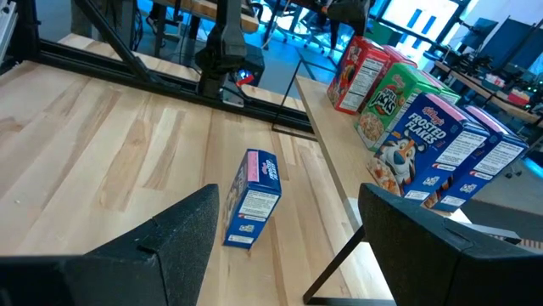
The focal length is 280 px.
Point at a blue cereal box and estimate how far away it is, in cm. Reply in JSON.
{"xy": [253, 196], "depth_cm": 32.1}
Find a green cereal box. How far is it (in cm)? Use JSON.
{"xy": [404, 83], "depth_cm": 38.7}
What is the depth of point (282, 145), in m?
0.631
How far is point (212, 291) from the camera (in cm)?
32.7
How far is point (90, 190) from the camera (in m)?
0.372
